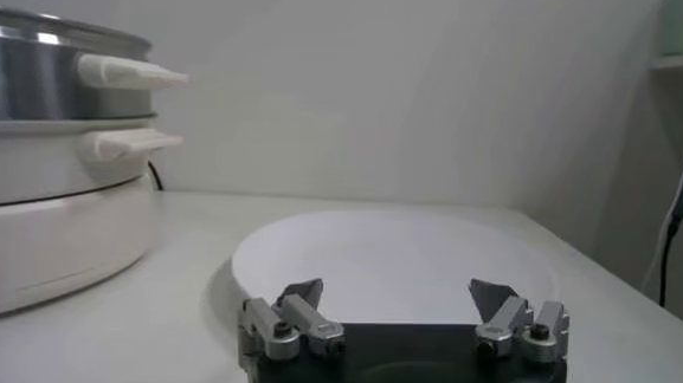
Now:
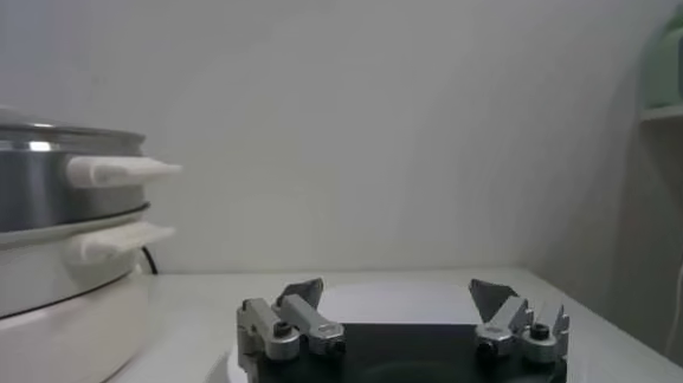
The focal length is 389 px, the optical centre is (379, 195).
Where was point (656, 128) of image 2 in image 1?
[665, 77]
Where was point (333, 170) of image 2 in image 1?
[336, 99]
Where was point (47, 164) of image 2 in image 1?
[57, 58]
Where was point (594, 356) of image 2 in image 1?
[571, 283]
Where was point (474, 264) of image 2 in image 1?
[468, 201]
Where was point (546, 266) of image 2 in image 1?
[537, 208]
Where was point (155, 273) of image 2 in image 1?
[161, 190]
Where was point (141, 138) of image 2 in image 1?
[148, 46]
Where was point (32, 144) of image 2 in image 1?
[41, 36]
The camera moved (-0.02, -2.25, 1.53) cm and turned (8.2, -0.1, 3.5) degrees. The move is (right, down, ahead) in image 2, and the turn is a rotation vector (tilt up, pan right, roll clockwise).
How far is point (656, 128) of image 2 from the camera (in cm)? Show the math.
Same point in image 1: (665, 77)
Lens distortion: small
With the camera's turn undone = (665, 77) rotated by (-8.2, 0.1, -3.5) degrees = (650, 119)
Shift in y = 119 - 128 = -9 px, too small to triangulate
Estimated depth: about 74.7 cm
